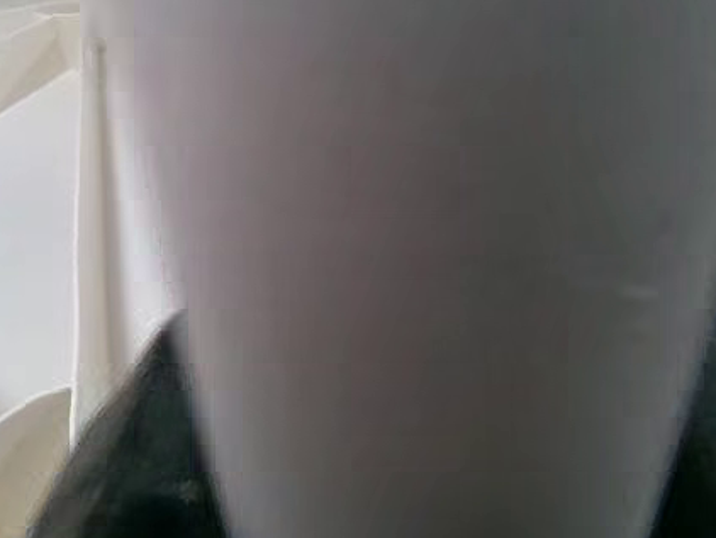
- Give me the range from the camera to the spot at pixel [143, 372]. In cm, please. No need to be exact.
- 7 centimeters
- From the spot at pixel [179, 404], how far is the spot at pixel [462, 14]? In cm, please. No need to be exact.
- 4 centimeters
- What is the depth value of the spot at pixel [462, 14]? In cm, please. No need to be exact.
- 5 centimeters
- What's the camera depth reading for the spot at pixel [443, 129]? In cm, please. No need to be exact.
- 5 centimeters
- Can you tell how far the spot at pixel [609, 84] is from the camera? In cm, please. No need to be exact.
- 5 centimeters
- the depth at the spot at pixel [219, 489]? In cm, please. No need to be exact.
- 6 centimeters
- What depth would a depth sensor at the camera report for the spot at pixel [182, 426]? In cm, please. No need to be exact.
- 6 centimeters
